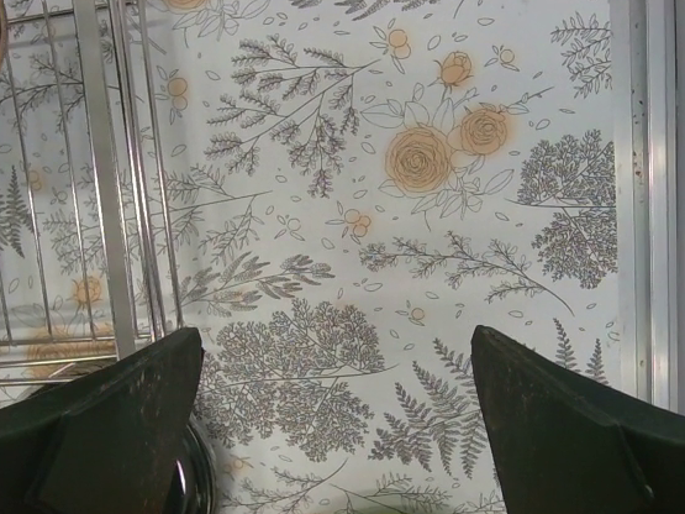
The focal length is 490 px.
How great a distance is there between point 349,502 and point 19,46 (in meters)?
0.368

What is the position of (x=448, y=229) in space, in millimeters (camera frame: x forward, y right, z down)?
(293, 64, -17)

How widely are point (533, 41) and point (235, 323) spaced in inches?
9.68

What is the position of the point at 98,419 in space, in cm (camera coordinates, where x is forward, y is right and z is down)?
(8.5, -4.4, 2.9)

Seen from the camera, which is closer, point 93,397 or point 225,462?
point 93,397

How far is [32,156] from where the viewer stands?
0.321 m

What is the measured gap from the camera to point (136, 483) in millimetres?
100

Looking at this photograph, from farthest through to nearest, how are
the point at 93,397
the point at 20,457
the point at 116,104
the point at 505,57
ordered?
the point at 116,104 → the point at 505,57 → the point at 93,397 → the point at 20,457

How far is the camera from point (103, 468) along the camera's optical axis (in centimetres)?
8.6

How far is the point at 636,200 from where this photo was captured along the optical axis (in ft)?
0.929

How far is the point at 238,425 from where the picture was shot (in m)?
0.317

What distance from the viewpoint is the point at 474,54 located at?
284 millimetres

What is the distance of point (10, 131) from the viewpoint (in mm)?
321

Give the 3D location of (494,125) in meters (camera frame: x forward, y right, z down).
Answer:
(0.286, 0.089, -0.077)

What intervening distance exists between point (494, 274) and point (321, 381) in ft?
0.415

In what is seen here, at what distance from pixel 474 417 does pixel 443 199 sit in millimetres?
136

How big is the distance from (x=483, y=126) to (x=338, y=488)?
0.804 ft

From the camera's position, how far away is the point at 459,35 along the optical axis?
11.19 inches

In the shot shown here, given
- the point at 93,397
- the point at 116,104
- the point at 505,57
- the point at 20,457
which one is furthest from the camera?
the point at 116,104

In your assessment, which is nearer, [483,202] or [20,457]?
[20,457]

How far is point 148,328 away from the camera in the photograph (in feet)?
1.049

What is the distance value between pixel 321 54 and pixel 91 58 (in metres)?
0.132

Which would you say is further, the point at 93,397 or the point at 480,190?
the point at 480,190
